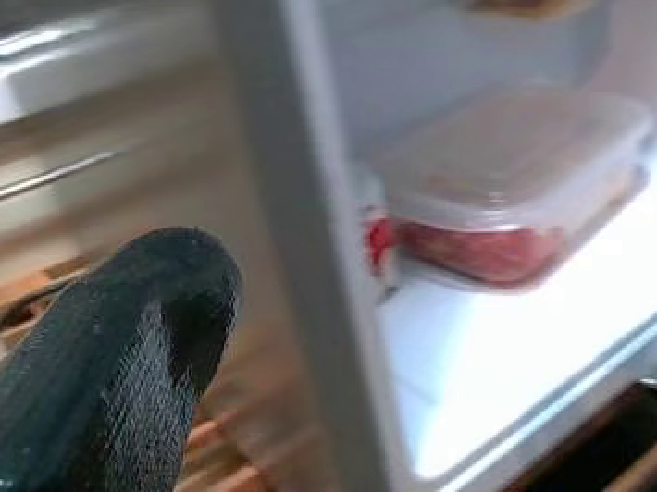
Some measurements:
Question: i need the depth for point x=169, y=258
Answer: 0.088 meters or so.

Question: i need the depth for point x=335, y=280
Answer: 0.247 meters or so.

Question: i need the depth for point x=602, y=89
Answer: 0.584 meters or so.

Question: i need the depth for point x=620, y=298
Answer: 0.425 meters or so.

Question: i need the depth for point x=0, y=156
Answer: 0.625 meters or so.

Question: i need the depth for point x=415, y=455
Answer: 0.355 meters or so.

